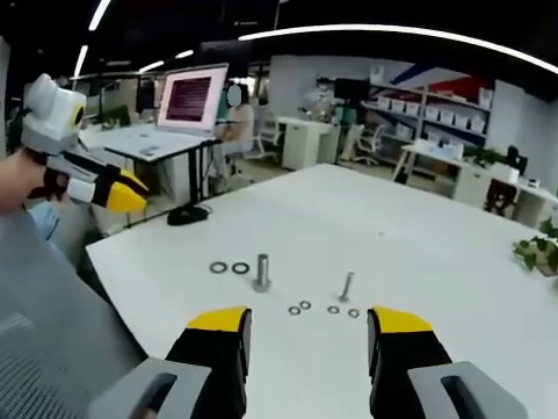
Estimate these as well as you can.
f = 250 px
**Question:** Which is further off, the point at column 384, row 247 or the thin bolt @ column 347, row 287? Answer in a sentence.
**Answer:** Of the point at column 384, row 247 and the thin bolt @ column 347, row 287, the one sitting further away is the point at column 384, row 247.

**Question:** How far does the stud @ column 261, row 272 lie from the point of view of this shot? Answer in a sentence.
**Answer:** The camera sees the stud @ column 261, row 272 at a depth of 0.40 metres.

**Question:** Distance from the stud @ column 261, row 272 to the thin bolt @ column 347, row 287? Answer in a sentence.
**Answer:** The direct distance between the thin bolt @ column 347, row 287 and the stud @ column 261, row 272 works out to 0.15 metres.

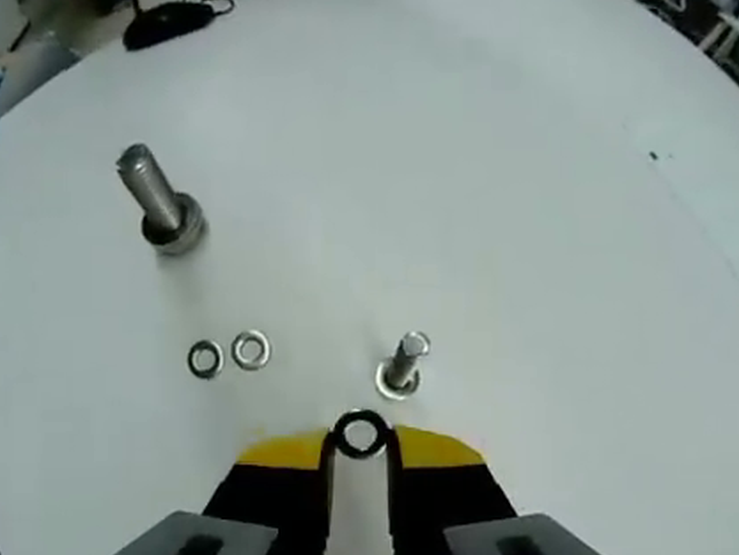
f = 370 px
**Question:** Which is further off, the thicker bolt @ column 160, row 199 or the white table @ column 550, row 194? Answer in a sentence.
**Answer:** Of the thicker bolt @ column 160, row 199 and the white table @ column 550, row 194, the one sitting further away is the white table.

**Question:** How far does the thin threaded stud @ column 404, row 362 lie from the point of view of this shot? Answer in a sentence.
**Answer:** The camera sees the thin threaded stud @ column 404, row 362 at a depth of 0.13 metres.

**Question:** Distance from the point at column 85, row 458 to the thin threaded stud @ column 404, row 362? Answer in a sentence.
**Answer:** The direct distance between the thin threaded stud @ column 404, row 362 and the point at column 85, row 458 works out to 0.17 metres.

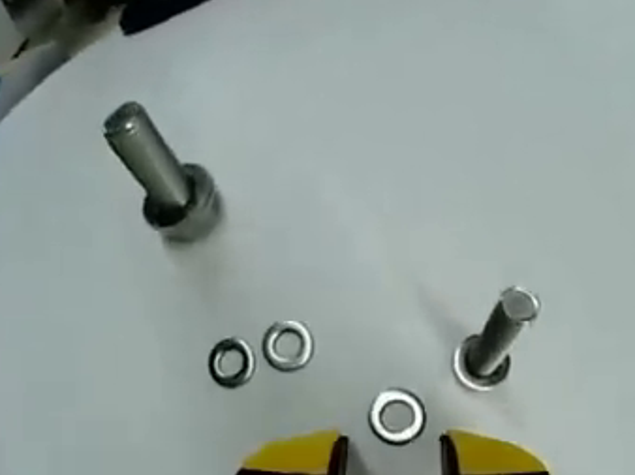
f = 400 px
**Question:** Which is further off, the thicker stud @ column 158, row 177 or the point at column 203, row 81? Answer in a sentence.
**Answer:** Of the thicker stud @ column 158, row 177 and the point at column 203, row 81, the one sitting further away is the point at column 203, row 81.

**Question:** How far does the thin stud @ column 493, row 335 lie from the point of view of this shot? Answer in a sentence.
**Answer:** The camera sees the thin stud @ column 493, row 335 at a depth of 0.09 metres.

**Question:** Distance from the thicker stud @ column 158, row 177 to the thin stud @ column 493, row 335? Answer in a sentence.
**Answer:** The direct distance between the thin stud @ column 493, row 335 and the thicker stud @ column 158, row 177 works out to 0.14 metres.

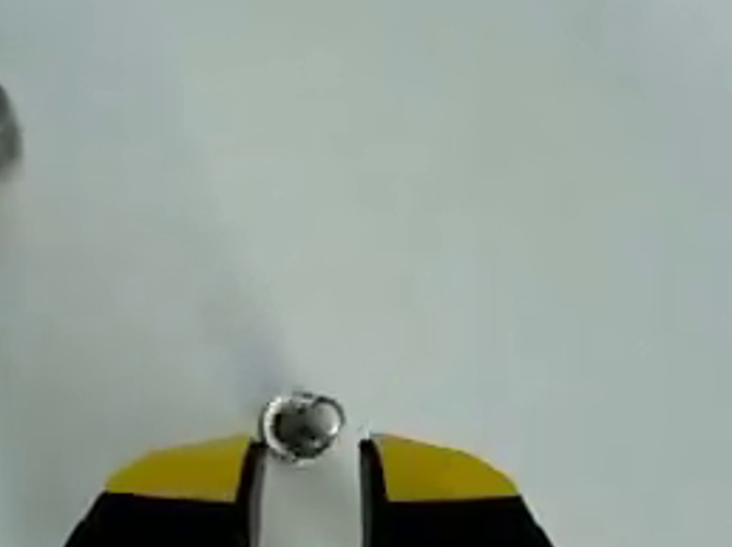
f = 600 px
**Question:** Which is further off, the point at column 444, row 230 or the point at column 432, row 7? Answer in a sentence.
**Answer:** Of the point at column 444, row 230 and the point at column 432, row 7, the one sitting further away is the point at column 432, row 7.

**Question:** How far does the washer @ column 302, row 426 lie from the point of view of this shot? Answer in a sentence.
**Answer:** The camera sees the washer @ column 302, row 426 at a depth of 0.17 metres.

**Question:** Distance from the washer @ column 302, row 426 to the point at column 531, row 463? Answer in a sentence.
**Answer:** The direct distance between the point at column 531, row 463 and the washer @ column 302, row 426 works out to 0.08 metres.

